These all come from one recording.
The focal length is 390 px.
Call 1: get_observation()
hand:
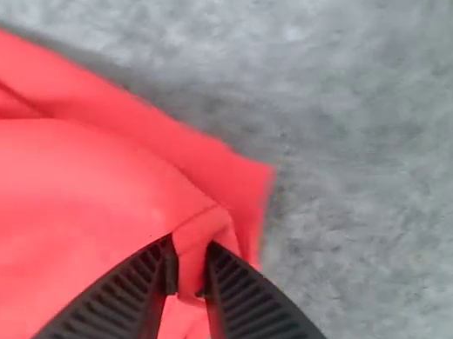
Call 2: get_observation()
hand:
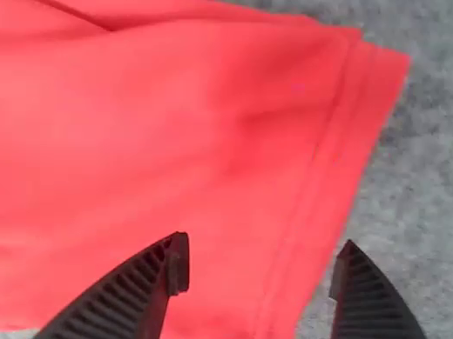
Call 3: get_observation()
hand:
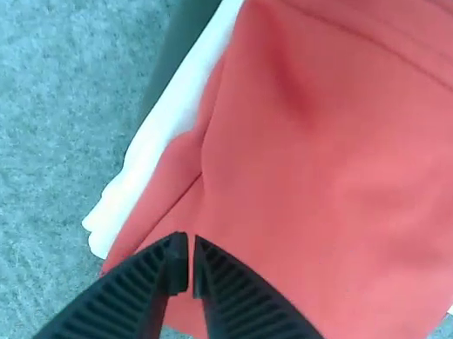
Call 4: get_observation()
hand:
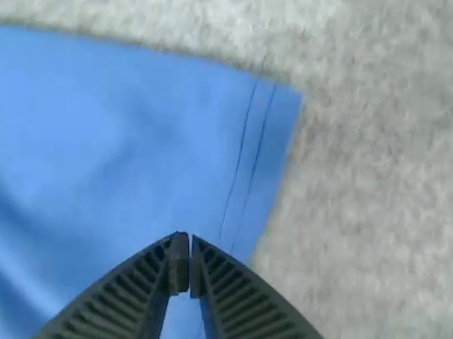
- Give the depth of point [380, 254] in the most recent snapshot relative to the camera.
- The camera is 18.8 cm from point [380, 254] in the most recent snapshot.
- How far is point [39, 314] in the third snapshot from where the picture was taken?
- Estimated at 23.4 cm.
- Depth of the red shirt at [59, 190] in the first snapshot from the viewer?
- 14.4 cm.
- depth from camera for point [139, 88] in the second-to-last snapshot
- It's 20.8 cm away.
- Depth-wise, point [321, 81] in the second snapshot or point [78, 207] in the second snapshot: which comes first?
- That's point [321, 81] in the second snapshot.
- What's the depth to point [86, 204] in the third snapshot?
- Looks like 22.2 cm.
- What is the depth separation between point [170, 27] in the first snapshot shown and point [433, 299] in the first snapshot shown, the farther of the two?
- The gap is 3.9 cm.
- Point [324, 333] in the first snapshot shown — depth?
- 19.0 cm or so.
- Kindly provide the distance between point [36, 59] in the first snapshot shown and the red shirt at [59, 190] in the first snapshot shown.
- About 4.9 cm apart.
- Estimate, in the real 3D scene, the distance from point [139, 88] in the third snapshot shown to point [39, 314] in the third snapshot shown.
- Just about 14.9 cm.
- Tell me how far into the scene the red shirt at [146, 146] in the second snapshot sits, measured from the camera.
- Roughly 15.8 cm.
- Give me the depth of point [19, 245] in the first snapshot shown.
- Roughly 15.3 cm from the viewpoint.
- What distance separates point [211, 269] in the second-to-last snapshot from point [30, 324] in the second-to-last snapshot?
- Roughly 18.0 cm.
